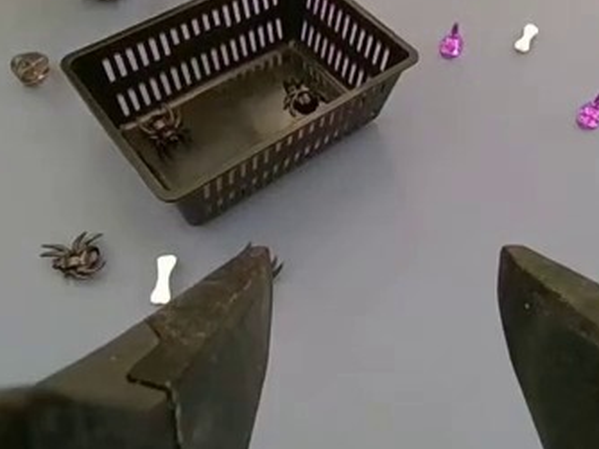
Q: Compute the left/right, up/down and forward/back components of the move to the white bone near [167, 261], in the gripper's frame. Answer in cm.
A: 9 cm to the left, 8 cm down, 16 cm forward
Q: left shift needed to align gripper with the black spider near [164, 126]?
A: yes
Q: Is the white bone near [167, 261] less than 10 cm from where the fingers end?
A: no
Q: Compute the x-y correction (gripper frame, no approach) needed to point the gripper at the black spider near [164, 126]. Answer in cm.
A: 11 cm to the left, 4 cm down
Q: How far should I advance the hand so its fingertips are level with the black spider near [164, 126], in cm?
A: 23 cm
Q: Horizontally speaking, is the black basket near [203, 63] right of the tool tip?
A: no
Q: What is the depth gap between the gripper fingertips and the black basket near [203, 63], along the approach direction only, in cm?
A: 25 cm
